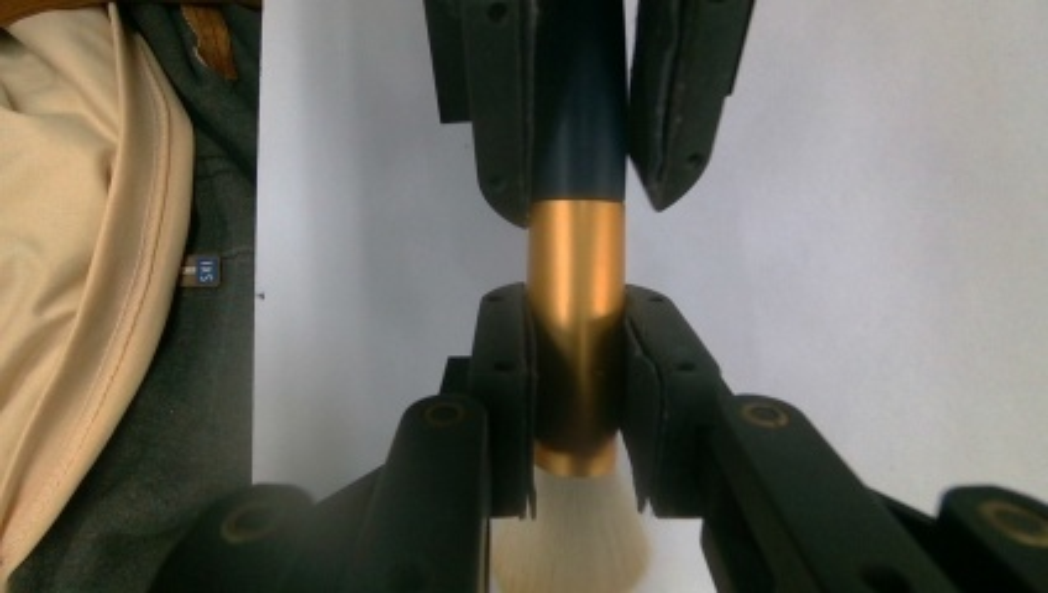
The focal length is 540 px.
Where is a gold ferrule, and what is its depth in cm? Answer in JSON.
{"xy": [577, 233], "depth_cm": 7.9}
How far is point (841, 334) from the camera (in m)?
0.14
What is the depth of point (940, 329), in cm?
14.2
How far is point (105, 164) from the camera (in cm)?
21.3
